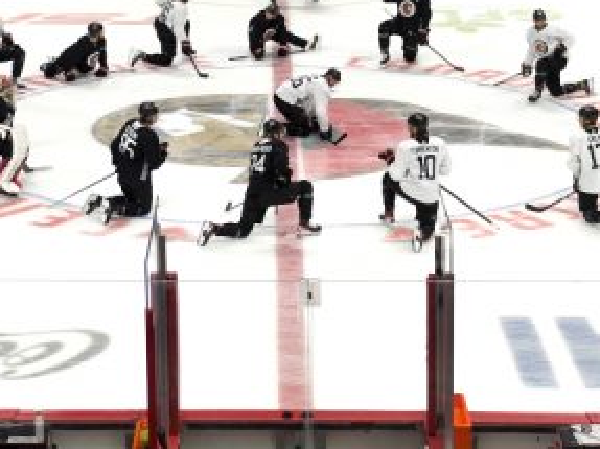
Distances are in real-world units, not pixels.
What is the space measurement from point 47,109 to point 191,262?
5.24 meters

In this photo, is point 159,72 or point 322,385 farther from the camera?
point 159,72

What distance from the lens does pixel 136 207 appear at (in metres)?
13.6

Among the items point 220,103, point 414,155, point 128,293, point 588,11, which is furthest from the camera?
point 588,11

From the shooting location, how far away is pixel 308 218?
1306 cm

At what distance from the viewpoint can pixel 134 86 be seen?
18.6 meters

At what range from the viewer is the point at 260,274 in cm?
1236

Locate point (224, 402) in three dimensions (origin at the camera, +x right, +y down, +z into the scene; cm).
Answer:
(-35, 83, 900)

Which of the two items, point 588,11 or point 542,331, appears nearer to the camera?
point 542,331

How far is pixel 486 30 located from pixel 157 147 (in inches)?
369

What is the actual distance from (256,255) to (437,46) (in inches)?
340

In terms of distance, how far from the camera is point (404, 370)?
878 centimetres

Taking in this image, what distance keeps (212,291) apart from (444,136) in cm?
814

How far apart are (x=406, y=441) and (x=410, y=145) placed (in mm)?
4086

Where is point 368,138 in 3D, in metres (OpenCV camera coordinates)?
(0.58, -0.73, 16.24)

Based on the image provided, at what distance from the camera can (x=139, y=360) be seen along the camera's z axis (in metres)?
8.96

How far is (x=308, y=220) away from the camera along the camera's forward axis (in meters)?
13.1

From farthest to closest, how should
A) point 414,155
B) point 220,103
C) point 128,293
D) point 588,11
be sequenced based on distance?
point 588,11
point 220,103
point 414,155
point 128,293

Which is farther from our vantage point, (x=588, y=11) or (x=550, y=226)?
(x=588, y=11)

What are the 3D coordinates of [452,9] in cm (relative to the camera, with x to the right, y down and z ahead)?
(188, -265, 2357)

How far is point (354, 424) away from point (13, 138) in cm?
606

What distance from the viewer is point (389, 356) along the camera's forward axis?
28.4 feet

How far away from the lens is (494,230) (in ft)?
44.2
